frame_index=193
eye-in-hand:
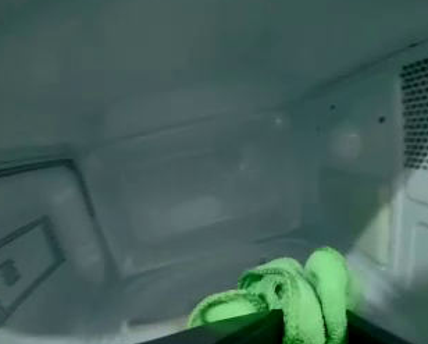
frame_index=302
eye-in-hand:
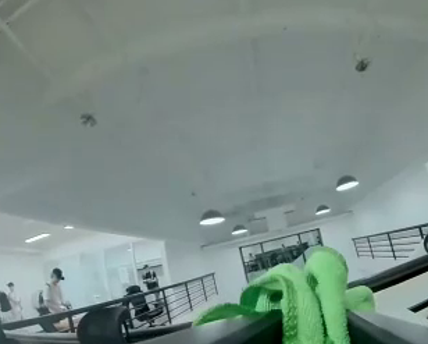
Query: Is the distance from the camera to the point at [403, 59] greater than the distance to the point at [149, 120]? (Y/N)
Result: N.
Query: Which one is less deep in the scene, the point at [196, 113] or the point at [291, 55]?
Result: The point at [291, 55].
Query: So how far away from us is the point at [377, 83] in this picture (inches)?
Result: About 97.3 inches.
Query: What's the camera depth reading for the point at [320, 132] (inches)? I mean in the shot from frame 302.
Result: About 143.1 inches.
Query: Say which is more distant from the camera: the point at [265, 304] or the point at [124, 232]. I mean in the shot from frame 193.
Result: The point at [124, 232].
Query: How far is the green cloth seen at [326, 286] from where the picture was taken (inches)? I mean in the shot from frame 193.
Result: About 2.7 inches.
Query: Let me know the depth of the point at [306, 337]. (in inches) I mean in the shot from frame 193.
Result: About 2.6 inches.
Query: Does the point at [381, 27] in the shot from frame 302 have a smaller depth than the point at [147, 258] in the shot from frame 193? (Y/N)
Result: N.
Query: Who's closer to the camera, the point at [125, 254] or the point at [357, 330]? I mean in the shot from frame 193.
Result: The point at [357, 330].
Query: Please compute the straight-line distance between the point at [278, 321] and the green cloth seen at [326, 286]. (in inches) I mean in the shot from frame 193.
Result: About 1.1 inches.
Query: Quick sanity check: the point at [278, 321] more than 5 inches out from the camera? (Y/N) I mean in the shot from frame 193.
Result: N.
